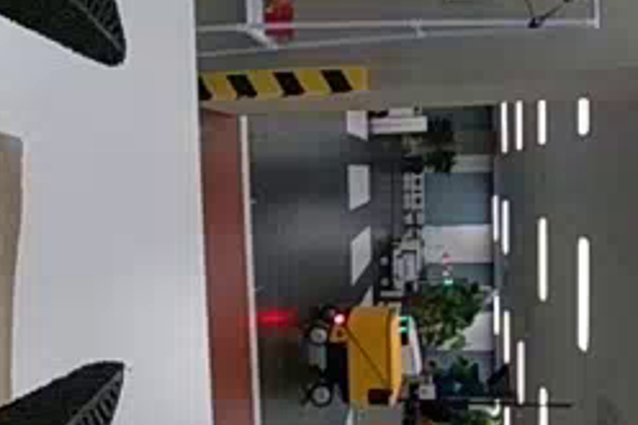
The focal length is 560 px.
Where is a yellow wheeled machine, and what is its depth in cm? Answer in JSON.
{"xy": [374, 356], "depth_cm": 443.7}
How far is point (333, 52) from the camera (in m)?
2.094
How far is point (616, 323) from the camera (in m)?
5.235
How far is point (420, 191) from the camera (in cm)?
1085.4
